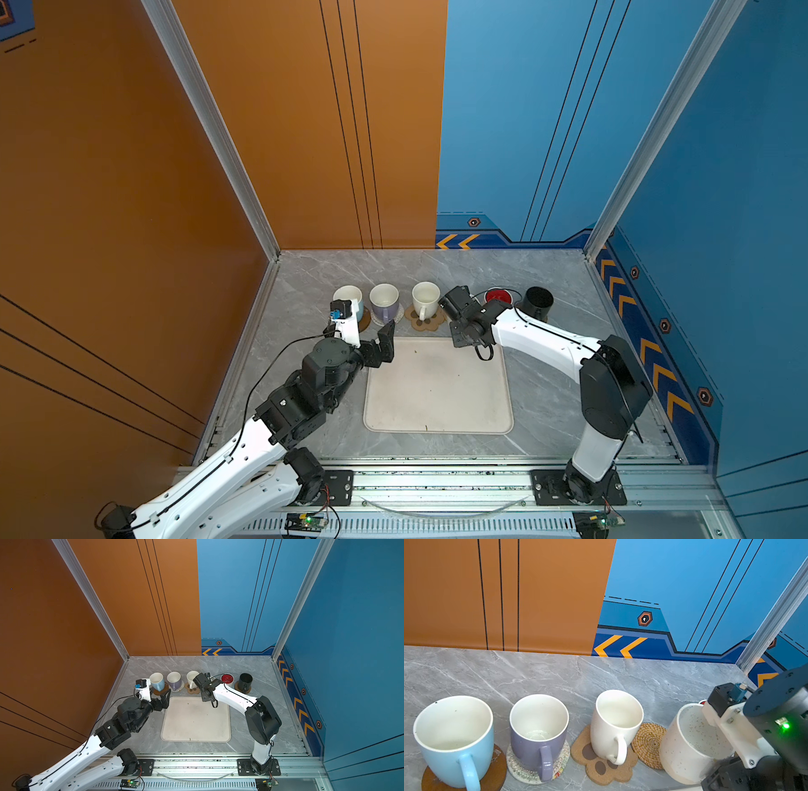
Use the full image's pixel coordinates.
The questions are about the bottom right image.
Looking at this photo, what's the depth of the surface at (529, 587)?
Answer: around 56 cm
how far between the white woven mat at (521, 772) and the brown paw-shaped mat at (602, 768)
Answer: around 14 cm
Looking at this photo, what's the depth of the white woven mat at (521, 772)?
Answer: around 37 cm
